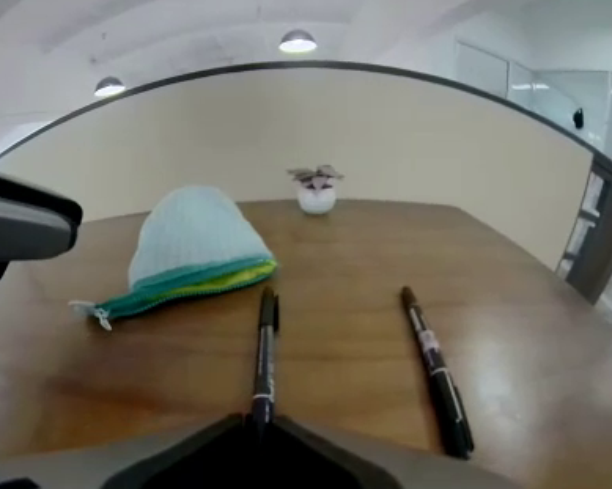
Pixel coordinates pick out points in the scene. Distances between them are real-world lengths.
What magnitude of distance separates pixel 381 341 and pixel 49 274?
42.8cm

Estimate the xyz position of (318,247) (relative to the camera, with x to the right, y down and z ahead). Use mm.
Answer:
(15, 4, 289)

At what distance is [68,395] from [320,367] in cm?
16.6

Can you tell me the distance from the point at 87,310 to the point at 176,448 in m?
0.18

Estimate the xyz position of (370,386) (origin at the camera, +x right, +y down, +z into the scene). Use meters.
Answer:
(0.039, 0.078, 0.119)

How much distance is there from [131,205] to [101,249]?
0.692ft

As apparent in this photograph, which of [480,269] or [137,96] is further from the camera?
[137,96]

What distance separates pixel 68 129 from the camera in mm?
373

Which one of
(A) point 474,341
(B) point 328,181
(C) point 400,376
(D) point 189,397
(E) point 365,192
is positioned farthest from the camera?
(E) point 365,192

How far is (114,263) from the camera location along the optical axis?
0.25m

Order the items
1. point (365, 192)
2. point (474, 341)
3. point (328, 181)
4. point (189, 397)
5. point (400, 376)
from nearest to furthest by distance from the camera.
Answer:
1. point (189, 397)
2. point (400, 376)
3. point (474, 341)
4. point (328, 181)
5. point (365, 192)

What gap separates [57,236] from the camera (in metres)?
0.09

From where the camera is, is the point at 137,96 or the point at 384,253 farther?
the point at 137,96

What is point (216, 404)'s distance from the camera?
99 mm

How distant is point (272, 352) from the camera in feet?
0.44

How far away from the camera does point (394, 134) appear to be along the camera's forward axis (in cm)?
47.3

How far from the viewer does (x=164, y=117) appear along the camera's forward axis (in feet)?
1.35

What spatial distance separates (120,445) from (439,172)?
625mm

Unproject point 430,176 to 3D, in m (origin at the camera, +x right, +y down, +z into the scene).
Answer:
(0.271, -0.153, 0.511)

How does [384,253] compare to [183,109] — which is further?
[183,109]

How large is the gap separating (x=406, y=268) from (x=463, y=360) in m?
0.12

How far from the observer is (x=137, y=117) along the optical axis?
0.40 metres

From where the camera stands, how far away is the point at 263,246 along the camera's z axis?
0.24 meters
